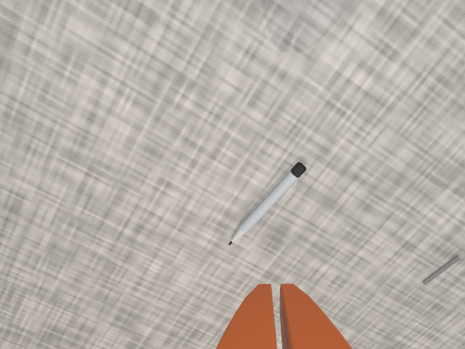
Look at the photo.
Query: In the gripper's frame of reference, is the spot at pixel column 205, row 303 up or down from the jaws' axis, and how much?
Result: Estimate: 166 mm down.
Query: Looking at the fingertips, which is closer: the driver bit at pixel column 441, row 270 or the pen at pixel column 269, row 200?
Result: Should be the pen.
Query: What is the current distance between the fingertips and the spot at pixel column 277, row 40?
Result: The spot at pixel column 277, row 40 is 189 mm away.
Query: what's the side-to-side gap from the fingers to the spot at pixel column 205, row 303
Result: Around 64 mm to the left.
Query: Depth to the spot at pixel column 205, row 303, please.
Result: 358 mm from the camera.
